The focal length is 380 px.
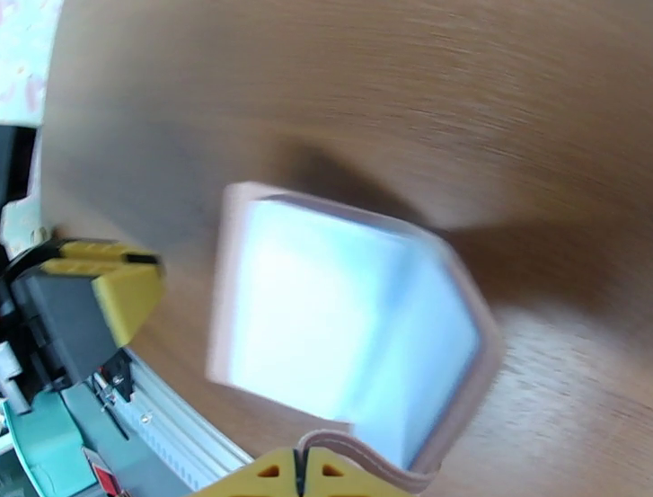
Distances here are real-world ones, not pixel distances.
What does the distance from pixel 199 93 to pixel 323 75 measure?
0.293 ft

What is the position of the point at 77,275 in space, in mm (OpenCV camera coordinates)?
(-109, 11, 139)

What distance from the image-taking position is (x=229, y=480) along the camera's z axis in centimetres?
6.8

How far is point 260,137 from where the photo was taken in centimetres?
18.4

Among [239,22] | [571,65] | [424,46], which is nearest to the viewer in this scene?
[571,65]

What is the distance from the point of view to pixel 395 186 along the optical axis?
0.150 m

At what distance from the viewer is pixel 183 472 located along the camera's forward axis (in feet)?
1.041

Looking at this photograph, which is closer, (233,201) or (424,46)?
(424,46)

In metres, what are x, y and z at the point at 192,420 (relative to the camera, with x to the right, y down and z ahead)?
(-0.112, 0.143, 0.280)

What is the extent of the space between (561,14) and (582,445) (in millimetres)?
172

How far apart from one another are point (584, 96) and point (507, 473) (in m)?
0.162

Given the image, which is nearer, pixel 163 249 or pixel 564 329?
pixel 564 329

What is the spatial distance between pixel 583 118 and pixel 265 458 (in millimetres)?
144

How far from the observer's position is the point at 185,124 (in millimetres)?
216

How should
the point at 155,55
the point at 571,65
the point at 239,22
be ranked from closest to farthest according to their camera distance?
the point at 571,65 < the point at 239,22 < the point at 155,55

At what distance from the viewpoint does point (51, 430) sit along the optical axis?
534 millimetres

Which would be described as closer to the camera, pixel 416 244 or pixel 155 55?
pixel 416 244

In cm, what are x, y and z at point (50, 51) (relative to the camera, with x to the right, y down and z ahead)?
(-41.4, -31.0, 38.9)

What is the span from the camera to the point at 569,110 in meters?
0.105

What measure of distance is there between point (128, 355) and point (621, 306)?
0.389 metres

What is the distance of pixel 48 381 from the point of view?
13.9cm

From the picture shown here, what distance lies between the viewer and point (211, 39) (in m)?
0.192

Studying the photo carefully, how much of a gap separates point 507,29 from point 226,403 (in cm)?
27.0
